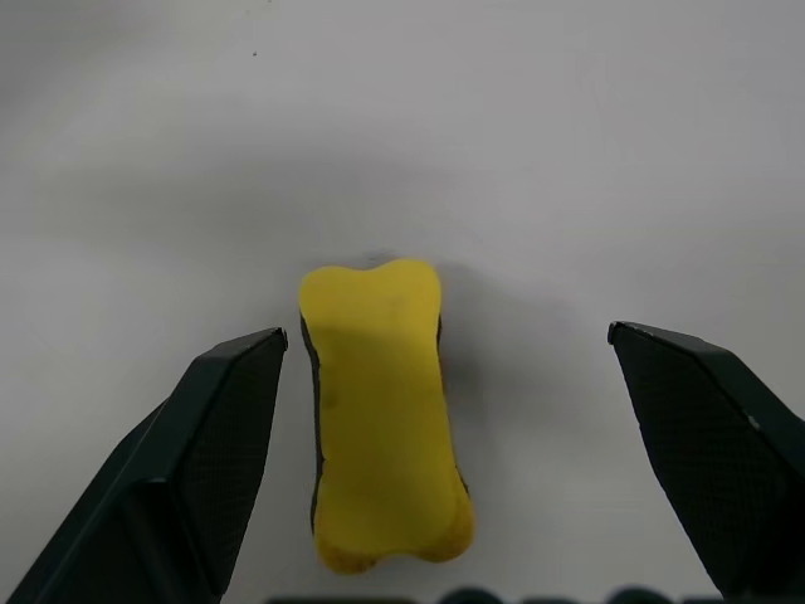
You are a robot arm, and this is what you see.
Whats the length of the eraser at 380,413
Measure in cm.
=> It's about 6.8 centimetres long.
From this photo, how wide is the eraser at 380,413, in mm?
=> It measures about 31 millimetres.
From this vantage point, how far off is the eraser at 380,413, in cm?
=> The eraser at 380,413 sits about 11.5 centimetres away.
